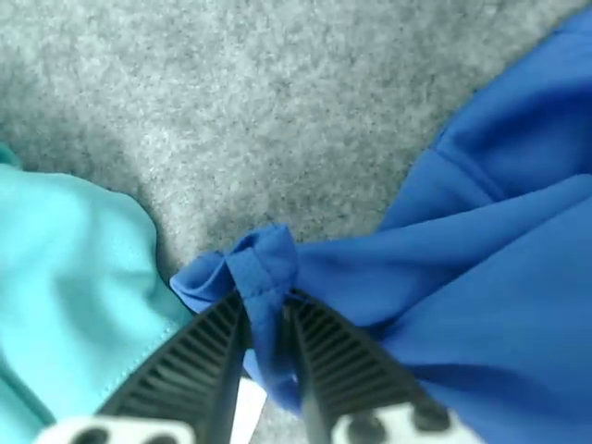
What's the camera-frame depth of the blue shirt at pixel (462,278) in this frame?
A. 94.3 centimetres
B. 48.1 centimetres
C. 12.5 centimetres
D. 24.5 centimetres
C.
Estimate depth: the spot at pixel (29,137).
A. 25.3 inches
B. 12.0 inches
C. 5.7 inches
C.
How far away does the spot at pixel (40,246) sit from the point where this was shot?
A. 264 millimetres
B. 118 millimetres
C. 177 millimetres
B.
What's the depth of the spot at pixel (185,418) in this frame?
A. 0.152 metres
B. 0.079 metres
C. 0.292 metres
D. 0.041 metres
B.
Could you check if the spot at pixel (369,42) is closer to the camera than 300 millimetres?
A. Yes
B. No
A.
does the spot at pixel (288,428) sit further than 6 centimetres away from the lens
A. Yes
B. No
A.
